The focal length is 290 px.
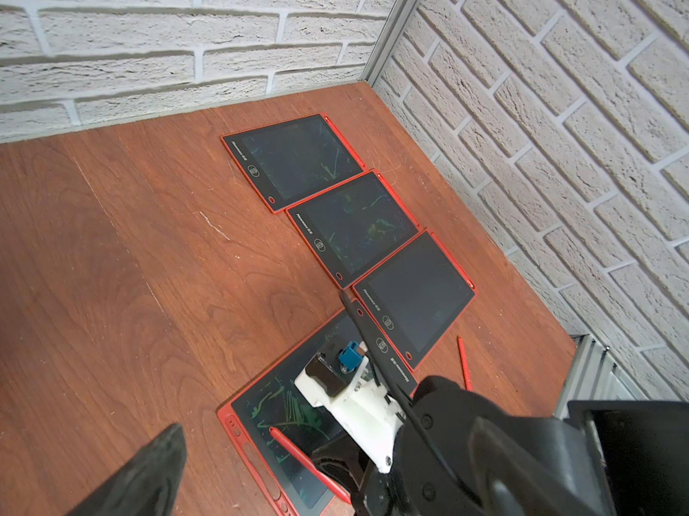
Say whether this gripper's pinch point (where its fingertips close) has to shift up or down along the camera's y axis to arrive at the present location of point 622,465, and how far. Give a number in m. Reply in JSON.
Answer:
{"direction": "down", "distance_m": 0.049}

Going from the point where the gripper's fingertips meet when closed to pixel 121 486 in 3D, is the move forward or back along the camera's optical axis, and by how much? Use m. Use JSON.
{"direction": "back", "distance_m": 0.030}

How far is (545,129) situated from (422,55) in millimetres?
275

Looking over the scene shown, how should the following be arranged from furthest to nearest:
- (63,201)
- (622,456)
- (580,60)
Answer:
(580,60) → (63,201) → (622,456)

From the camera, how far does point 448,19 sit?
55.6 centimetres

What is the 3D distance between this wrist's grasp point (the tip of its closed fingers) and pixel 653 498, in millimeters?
170

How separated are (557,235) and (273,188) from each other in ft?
1.751

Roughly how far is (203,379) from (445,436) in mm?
250

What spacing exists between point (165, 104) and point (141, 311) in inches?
11.67

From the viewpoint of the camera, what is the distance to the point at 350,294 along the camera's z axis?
41.3 cm

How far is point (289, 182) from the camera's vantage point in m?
0.447

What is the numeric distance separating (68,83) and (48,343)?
0.283 meters

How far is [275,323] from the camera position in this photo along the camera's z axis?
349 millimetres

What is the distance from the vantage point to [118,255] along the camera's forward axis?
0.308 meters

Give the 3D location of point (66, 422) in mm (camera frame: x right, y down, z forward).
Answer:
(-242, 135, 237)

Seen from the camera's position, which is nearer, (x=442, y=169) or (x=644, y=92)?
(x=644, y=92)

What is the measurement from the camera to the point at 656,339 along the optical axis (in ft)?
1.737

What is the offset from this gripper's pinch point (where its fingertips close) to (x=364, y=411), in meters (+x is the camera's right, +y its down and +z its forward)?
(0.018, 0.054, 0.119)

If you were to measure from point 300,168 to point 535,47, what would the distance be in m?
0.420

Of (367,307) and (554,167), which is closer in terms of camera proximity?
(367,307)

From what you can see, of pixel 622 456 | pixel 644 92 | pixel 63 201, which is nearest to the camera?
pixel 622 456

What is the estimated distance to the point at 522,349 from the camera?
515 mm

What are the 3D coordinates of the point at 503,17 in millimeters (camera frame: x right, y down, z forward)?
(262, -372, 500)

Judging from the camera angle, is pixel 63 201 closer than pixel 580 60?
Yes

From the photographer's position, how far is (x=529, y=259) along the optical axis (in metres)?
0.622

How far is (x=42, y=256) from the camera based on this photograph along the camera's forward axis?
0.279 m

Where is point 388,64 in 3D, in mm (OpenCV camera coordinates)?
(98, -408, 666)
